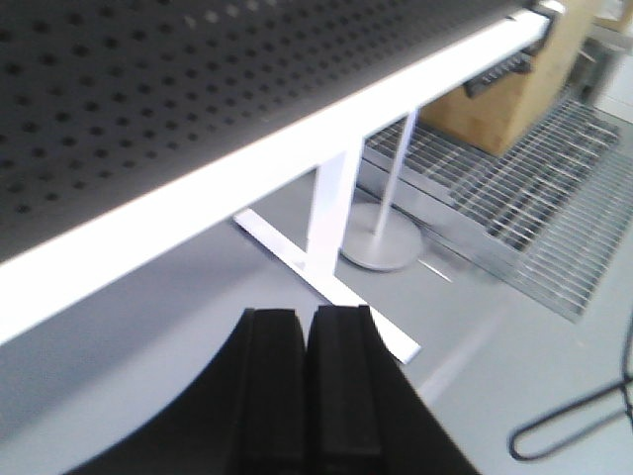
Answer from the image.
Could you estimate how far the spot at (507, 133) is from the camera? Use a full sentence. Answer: From the lens, the spot at (507, 133) is about 149.0 centimetres away.
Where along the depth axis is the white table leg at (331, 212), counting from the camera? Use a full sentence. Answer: From the lens, the white table leg at (331, 212) is about 116.0 centimetres away.
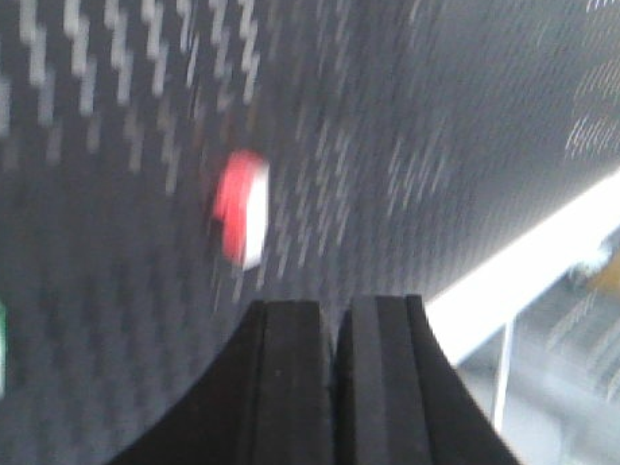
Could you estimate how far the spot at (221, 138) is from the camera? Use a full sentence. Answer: From the lens, the spot at (221, 138) is about 31.5 centimetres away.
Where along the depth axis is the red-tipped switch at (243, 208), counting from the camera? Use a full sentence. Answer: From the lens, the red-tipped switch at (243, 208) is about 31.9 centimetres away.
